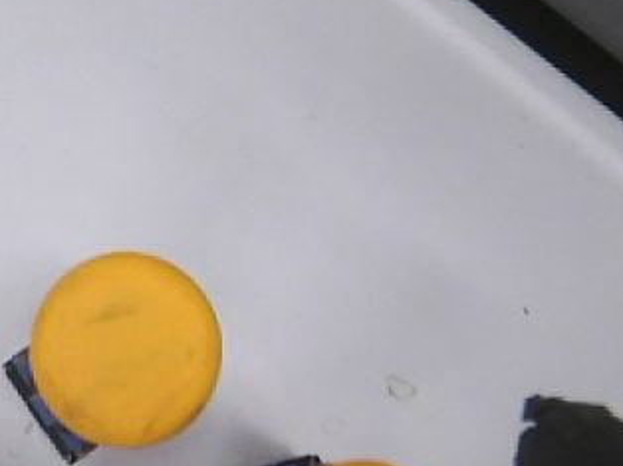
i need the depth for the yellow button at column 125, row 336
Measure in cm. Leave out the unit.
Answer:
18.9
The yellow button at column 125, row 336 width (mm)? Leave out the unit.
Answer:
37
